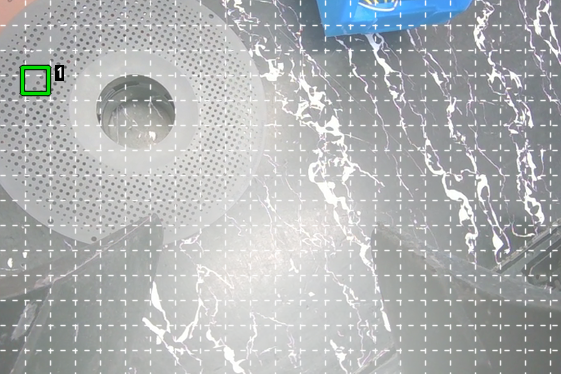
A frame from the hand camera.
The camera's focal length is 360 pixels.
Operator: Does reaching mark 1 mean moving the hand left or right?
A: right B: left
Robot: B
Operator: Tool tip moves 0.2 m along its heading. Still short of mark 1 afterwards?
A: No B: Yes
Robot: A
